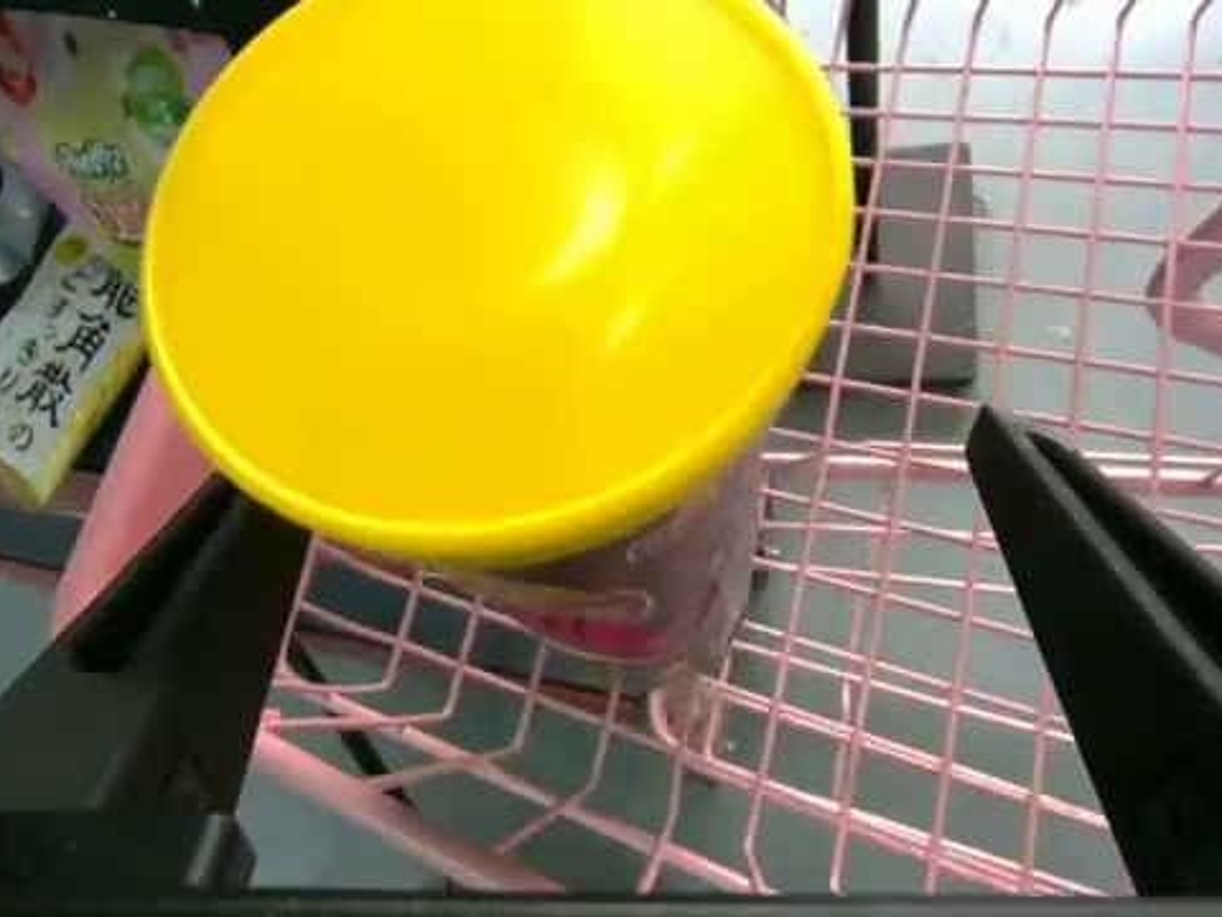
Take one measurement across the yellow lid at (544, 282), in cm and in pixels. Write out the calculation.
Physical size ≈ 6.9 cm
Endpoints: (143, 282), (838, 282)
Apparent size = 838 - 143 = 695 px
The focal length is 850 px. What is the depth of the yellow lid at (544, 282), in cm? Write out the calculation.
Distance = focal length · physical size / apparent size = 850 · 6.9 / 695 = 8.4 cm
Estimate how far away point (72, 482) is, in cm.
49.5
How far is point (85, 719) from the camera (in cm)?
7.1
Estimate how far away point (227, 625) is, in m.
0.09
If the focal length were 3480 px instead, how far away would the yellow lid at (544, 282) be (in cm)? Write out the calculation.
Distance = focal length · physical size / apparent size = 3480 · 6.9 / 695 = 34.5 cm
